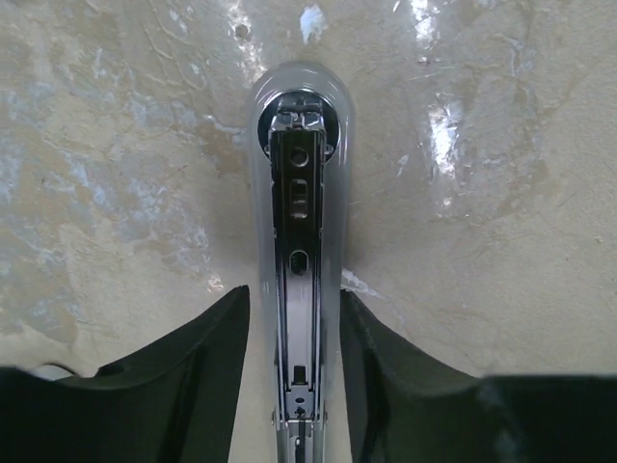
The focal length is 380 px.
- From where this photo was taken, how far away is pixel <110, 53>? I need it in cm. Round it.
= 13
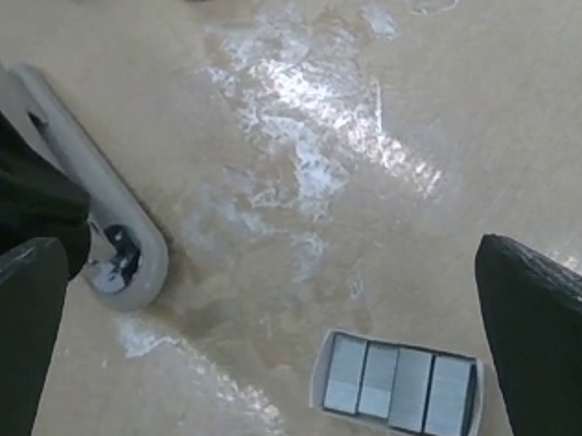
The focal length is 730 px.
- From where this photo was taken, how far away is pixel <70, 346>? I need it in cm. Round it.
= 32
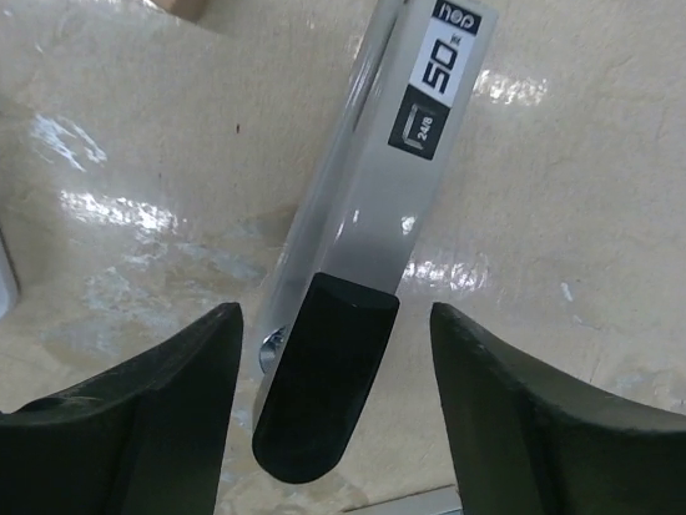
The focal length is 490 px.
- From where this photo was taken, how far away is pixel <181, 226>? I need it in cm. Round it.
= 17
